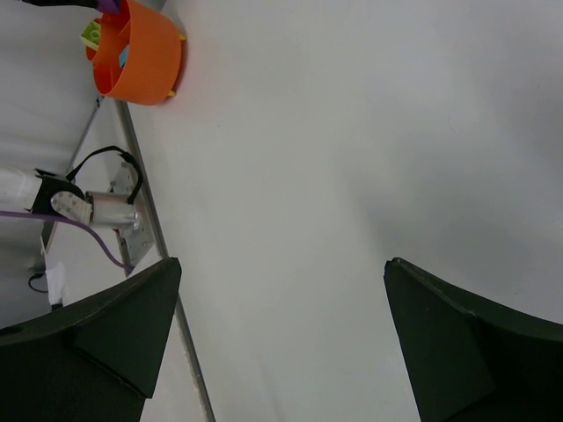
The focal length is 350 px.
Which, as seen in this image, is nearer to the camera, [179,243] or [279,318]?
[279,318]

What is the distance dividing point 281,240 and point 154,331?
0.279m

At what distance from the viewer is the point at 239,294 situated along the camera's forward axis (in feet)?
1.446

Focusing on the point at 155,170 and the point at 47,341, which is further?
the point at 155,170

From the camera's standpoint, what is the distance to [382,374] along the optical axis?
0.306 metres

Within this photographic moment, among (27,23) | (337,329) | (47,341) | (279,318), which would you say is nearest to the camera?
(47,341)

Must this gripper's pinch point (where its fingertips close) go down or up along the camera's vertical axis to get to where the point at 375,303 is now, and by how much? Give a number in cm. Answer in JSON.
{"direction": "down", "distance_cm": 5.9}

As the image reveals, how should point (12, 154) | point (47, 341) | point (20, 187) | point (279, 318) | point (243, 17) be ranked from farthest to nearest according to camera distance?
point (12, 154) → point (20, 187) → point (243, 17) → point (279, 318) → point (47, 341)

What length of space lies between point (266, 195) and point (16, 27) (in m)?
0.624

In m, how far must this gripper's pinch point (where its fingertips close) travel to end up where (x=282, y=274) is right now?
0.247

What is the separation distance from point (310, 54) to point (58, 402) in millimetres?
382

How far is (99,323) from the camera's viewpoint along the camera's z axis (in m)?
0.085

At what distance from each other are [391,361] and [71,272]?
86.5 centimetres

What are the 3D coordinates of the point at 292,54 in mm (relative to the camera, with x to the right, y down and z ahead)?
(5, -184, 396)

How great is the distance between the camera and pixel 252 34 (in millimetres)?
444

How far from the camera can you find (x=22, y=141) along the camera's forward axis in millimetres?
838

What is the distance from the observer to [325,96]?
36.2cm

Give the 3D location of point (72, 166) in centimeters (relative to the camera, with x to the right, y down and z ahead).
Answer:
(-58.2, -13.2, 92.7)

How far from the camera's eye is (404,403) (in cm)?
29.1

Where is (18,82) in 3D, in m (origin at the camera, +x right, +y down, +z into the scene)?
(-0.568, -0.280, 0.720)

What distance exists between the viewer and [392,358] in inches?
11.82

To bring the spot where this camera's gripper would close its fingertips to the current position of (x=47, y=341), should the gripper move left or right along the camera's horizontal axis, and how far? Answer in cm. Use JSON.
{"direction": "left", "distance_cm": 4.4}

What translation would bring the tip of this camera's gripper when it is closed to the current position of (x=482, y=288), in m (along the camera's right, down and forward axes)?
(0.148, 0.033, 0.107)

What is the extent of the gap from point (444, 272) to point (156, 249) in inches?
18.13

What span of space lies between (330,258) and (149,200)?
1.314ft

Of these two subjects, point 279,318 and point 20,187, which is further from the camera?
point 20,187

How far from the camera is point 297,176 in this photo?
1.256 feet
